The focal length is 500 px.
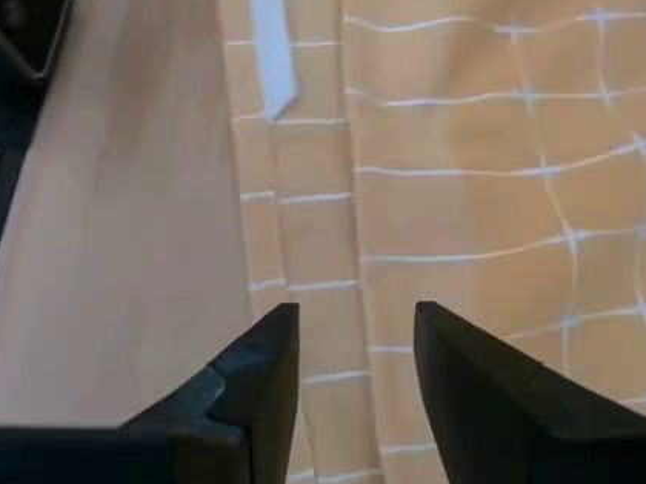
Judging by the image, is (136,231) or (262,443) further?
(136,231)

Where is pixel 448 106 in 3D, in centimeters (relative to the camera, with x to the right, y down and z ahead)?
(3.8, -4.1, 15.3)

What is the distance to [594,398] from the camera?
66 millimetres

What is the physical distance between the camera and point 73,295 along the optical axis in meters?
0.16

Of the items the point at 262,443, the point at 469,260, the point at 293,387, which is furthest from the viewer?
the point at 469,260

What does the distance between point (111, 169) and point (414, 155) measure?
0.10 meters

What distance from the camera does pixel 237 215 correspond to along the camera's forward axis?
0.17 meters

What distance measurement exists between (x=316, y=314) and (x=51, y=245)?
0.301 feet

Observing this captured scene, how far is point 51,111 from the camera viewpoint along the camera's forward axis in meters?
0.17

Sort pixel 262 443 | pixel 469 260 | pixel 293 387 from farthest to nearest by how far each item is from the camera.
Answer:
pixel 469 260, pixel 293 387, pixel 262 443

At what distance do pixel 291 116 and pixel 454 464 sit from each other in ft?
0.43

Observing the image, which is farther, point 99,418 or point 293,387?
point 99,418

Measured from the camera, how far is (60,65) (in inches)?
7.03

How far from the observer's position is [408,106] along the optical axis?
153mm

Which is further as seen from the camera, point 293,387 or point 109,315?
point 109,315

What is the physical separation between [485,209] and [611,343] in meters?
0.05

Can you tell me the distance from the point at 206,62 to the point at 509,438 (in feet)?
0.55

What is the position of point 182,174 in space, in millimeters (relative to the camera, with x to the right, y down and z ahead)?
(-50, -24, 175)

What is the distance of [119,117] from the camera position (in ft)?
0.58

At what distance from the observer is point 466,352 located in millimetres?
80

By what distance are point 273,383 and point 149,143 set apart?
0.13 m

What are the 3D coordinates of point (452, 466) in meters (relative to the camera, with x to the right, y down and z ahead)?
(0.022, 0.039, 0.085)

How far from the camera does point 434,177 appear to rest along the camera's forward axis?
15.0cm
